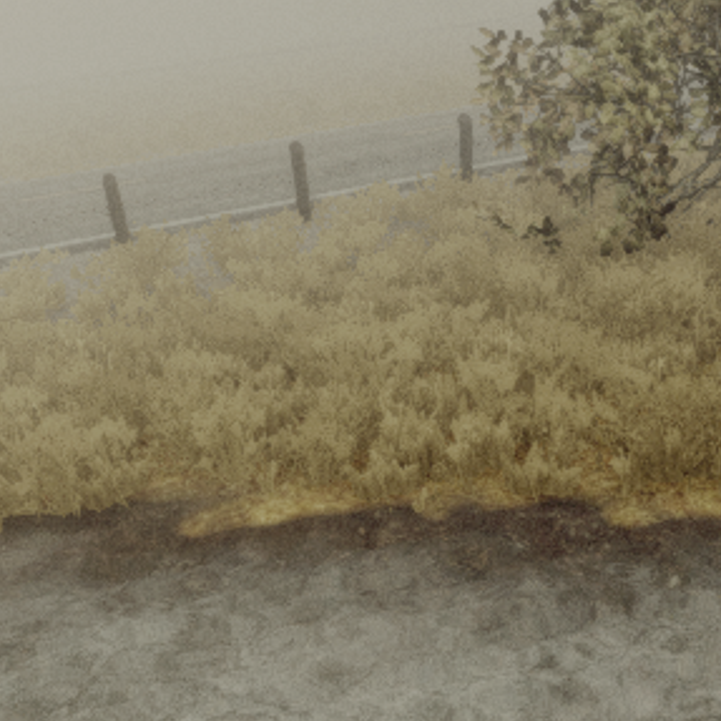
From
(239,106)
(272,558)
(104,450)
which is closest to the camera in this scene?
(272,558)

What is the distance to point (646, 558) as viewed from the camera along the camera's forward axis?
4.43 meters

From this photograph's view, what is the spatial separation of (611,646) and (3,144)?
23.4 m

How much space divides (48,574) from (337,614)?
1.91 meters

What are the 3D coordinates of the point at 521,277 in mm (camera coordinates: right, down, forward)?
(1439, -694, 7525)

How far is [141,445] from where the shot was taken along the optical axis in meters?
6.28

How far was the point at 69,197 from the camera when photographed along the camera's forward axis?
1452 centimetres

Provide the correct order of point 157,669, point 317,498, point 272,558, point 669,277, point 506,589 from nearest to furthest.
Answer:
point 157,669, point 506,589, point 272,558, point 317,498, point 669,277

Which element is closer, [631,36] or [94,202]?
[631,36]

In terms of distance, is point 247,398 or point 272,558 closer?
point 272,558

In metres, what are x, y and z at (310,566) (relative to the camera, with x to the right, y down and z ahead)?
(-0.30, 1.24, 4.66)

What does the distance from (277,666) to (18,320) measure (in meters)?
5.64

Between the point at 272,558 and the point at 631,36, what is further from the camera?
the point at 631,36

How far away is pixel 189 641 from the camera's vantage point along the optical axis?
164 inches

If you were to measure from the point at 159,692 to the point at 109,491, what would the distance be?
1.91m

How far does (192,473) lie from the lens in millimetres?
5780

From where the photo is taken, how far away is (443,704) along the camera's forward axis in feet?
11.9

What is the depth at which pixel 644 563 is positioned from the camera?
4.40m

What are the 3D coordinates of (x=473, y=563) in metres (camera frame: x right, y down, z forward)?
(0.65, 1.18, 4.52)

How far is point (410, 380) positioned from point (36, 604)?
3374mm

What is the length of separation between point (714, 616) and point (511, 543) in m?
1.15

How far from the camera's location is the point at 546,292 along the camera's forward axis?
7.43 meters
